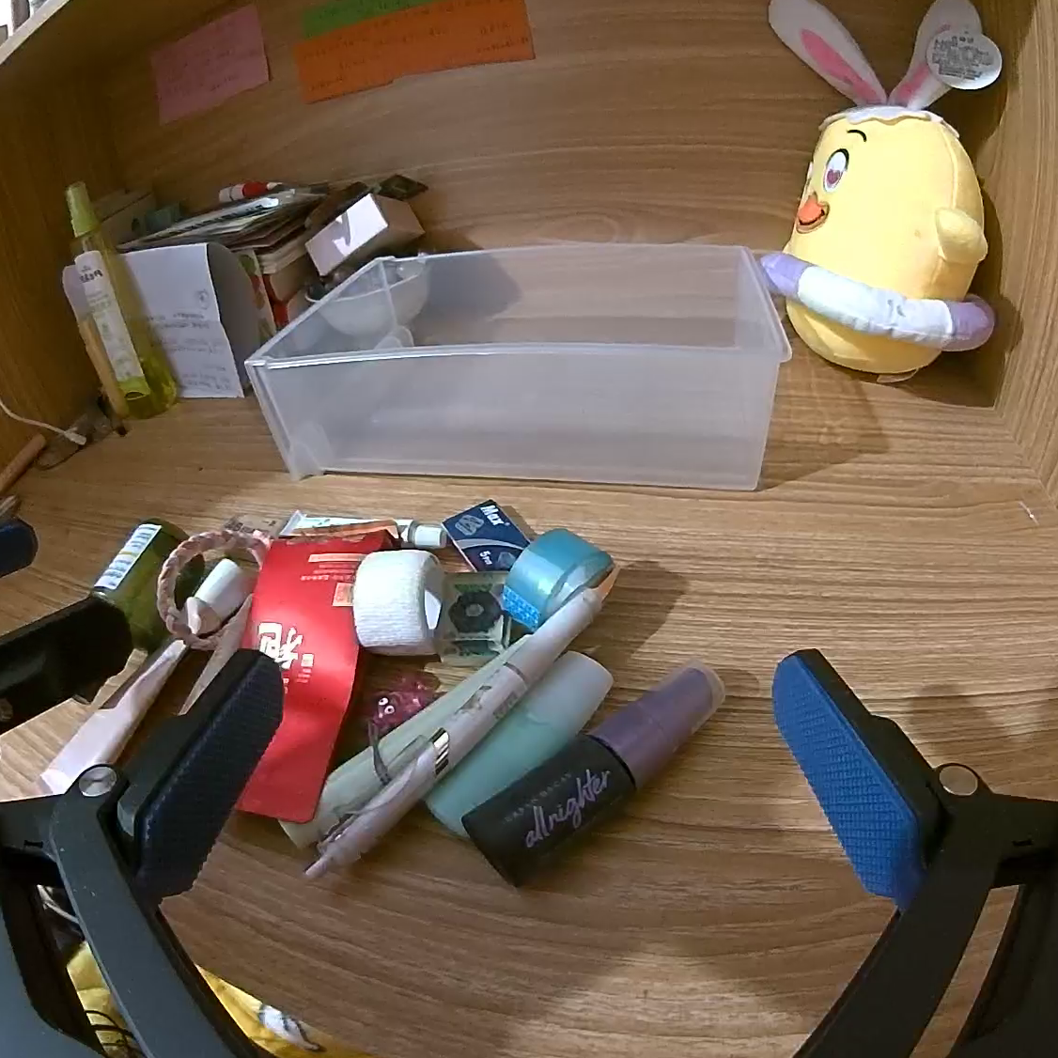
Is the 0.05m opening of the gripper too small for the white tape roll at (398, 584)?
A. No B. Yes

A

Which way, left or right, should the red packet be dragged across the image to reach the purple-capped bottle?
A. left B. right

B

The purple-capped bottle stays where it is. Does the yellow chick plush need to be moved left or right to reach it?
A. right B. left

B

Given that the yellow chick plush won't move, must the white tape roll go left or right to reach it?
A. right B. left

A

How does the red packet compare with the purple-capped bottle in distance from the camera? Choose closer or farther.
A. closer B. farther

B

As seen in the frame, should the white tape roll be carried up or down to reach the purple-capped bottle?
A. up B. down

B

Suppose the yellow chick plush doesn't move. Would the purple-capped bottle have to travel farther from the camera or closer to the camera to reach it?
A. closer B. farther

B

